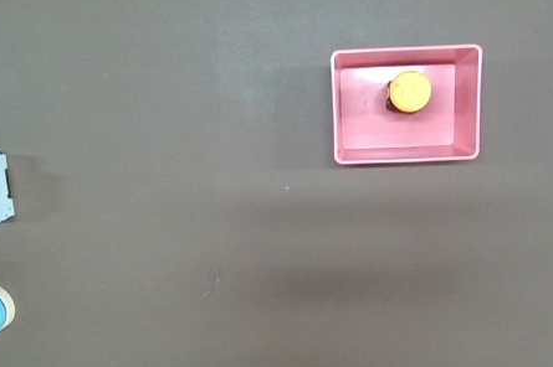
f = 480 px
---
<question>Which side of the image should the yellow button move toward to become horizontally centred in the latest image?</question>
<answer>left</answer>
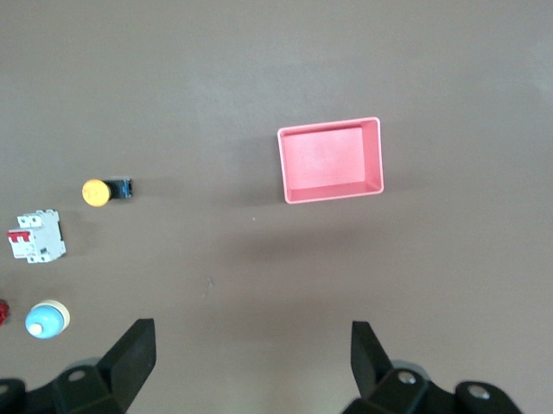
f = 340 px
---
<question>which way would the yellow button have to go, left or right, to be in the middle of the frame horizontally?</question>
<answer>right</answer>
